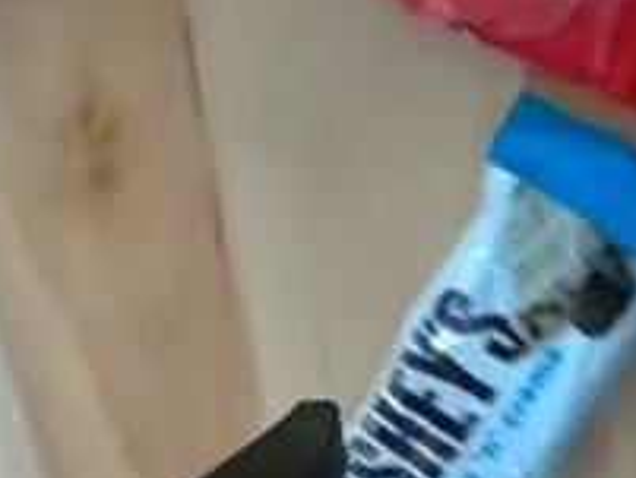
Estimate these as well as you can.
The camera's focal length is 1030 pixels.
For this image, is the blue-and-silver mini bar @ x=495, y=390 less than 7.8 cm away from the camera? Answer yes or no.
No

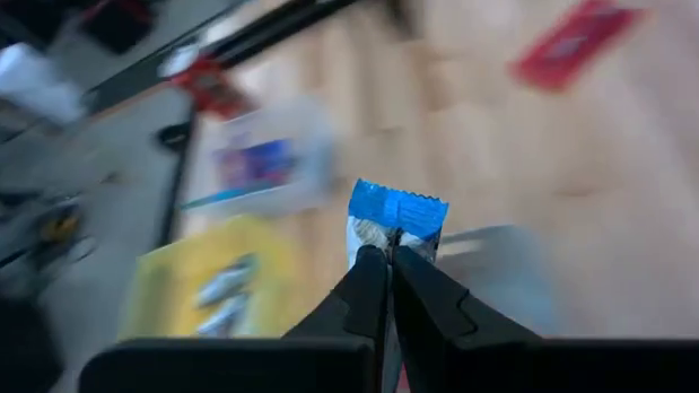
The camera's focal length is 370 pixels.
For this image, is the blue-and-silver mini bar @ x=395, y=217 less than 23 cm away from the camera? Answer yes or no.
Yes

